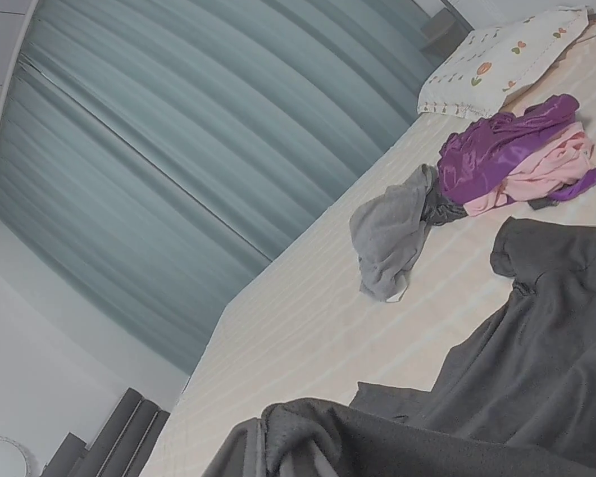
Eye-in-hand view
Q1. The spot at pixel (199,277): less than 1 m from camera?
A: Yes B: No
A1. B

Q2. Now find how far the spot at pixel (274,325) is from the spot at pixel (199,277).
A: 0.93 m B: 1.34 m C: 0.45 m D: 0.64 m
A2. B

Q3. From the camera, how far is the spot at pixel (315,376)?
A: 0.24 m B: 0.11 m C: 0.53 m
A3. C

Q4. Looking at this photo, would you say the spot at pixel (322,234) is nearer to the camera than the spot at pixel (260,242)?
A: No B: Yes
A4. B

